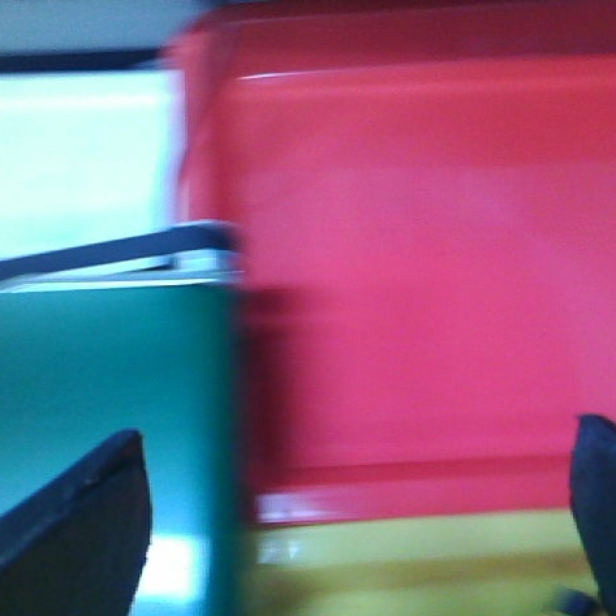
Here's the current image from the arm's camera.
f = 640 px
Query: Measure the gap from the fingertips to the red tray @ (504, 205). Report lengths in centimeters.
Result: roughly 23.8cm
